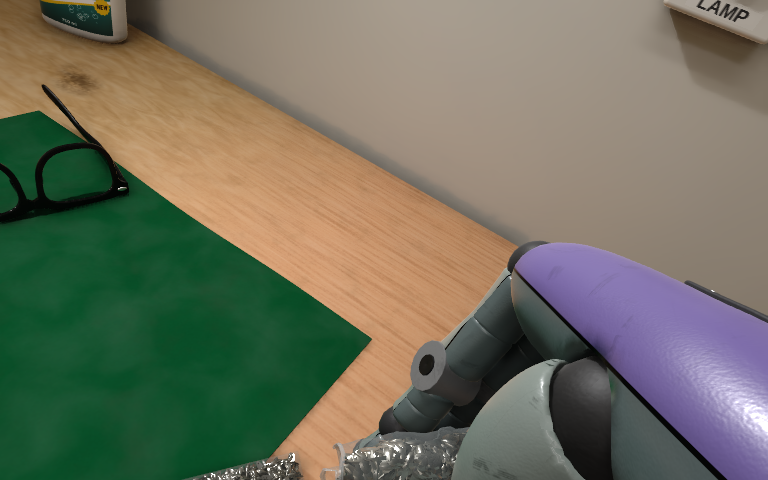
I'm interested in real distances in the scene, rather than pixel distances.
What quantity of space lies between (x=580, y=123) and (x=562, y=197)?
8.0 cm

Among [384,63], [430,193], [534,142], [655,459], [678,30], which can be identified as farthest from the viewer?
[430,193]

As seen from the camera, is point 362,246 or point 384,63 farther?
point 384,63

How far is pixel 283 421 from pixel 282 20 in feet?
1.572

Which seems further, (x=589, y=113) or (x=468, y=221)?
(x=468, y=221)

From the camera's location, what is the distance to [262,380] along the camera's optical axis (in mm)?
318

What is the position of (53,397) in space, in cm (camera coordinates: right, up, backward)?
(-19.3, -9.2, -27.4)

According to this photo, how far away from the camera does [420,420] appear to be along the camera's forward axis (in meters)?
0.140

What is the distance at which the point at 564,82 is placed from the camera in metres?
0.449

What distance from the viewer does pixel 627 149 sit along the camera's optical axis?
17.62 inches

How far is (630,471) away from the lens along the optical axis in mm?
63

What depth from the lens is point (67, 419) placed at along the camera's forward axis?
26.7cm

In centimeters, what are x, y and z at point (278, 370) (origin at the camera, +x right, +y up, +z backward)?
(-7.4, -9.1, -32.7)

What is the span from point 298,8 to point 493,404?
0.575 m

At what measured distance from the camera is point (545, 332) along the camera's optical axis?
0.316 feet

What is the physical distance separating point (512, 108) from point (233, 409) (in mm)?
383

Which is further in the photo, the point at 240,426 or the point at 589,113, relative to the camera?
the point at 589,113

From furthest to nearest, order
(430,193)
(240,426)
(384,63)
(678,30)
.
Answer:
1. (430,193)
2. (384,63)
3. (678,30)
4. (240,426)

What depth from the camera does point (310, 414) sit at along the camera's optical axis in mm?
311

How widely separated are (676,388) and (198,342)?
31.8 centimetres

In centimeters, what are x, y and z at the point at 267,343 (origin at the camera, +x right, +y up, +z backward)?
(-8.5, -7.5, -34.1)

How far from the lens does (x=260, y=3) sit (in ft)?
1.908

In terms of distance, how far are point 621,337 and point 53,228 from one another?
0.416 m
